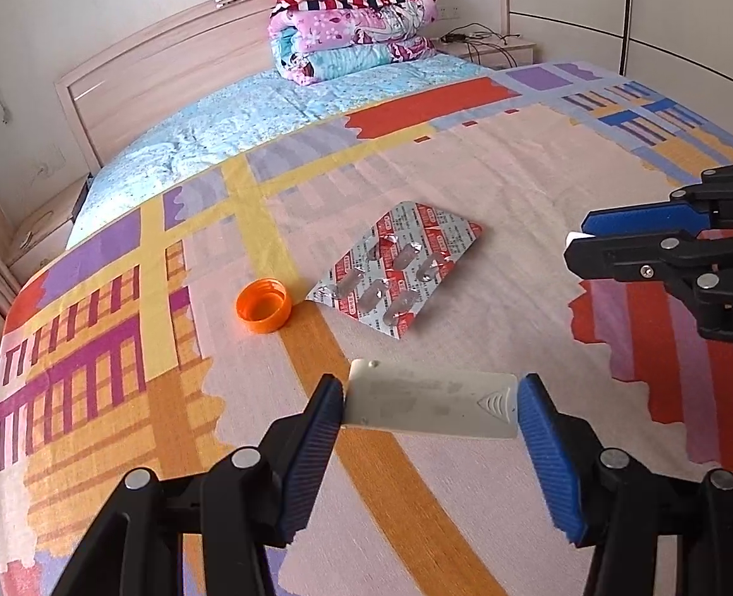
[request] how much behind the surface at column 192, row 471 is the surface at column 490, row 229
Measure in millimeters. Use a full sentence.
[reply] The camera's distance to the surface at column 490, row 229 is greater than its distance to the surface at column 192, row 471 by 64mm.
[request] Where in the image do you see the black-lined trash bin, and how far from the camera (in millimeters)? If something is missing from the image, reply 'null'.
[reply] null
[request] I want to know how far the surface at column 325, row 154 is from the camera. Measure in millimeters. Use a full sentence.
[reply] The surface at column 325, row 154 is at a depth of 314mm.
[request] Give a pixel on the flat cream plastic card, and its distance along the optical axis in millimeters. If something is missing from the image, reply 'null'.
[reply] column 433, row 406, 117mm
